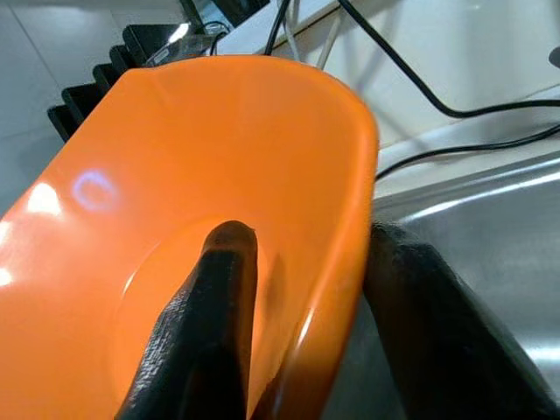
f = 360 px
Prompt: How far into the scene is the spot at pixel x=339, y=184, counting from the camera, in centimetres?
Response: 9.1

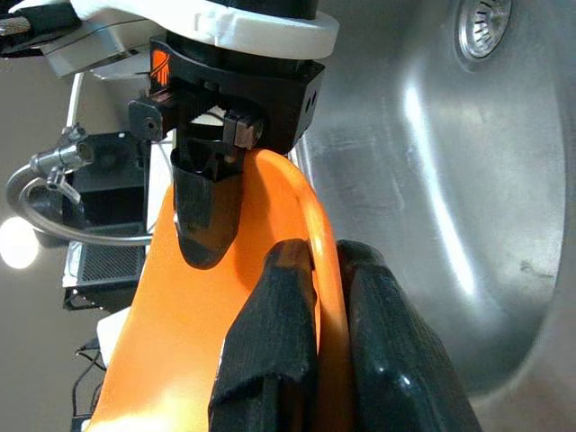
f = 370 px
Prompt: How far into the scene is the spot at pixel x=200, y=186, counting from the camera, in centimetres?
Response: 13.6

